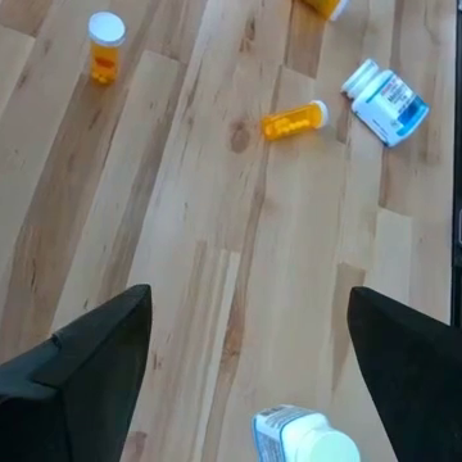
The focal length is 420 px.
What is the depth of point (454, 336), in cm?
7.6
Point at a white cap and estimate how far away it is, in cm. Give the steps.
Pixel: (105, 27)
Opposite edges: (89, 29), (125, 29)
Span in pixels = 125 - 89 = 36 px
True span ~ 2.6 cm
Depth = focal length * true span / span in pixels = 420 * 2.6 / 36 = 30.3 cm
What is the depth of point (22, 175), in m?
0.327
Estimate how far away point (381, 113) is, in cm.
41.5
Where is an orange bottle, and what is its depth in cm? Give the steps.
Pixel: (302, 119)
Opposite edges: (262, 132), (327, 111)
Span in pixels = sqrt((327 - 262)**2 + (132 - 111)**2) = 68 px
True span ~ 6.8 cm
Depth = focal length * true span / span in pixels = 420 * 6.8 / 68 = 42.0 cm
